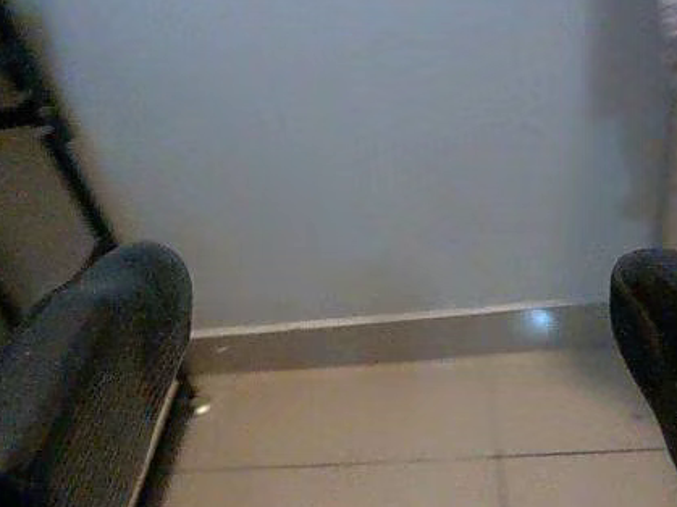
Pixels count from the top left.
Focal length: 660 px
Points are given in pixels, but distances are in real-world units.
Straight-line distance, the spot at (28, 87) to the spot at (126, 333): 76.9 centimeters.
Between the spot at (660, 273) and the spot at (377, 239), the more distant from the lens is the spot at (377, 239).
The camera sees the spot at (28, 87) at a depth of 74.2 centimeters.
Checking the spot at (540, 268) against the spot at (126, 333), the one with less depth is the spot at (126, 333).
The range from the camera to the spot at (582, 220) is 83.7 centimeters.
